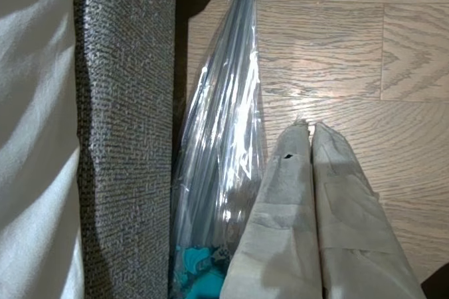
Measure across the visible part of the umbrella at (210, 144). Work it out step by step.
Real size ~ 10.6 cm
Opposite edges: (182, 139), (263, 154)
Size in the image = sqrt((263 - 182)**2 + (154 - 139)**2) = 82 px
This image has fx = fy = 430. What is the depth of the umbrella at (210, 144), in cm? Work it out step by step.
Distance from the camera = focal length * real size / size in the image = 430 * 10.6 / 82 = 55.6 cm
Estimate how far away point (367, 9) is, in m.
0.59
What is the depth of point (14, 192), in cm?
20.0
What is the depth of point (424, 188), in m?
0.58
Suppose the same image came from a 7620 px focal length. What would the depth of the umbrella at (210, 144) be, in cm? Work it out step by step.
Distance from the camera = focal length * real size / size in the image = 7620 * 10.6 / 82 = 985.0 cm
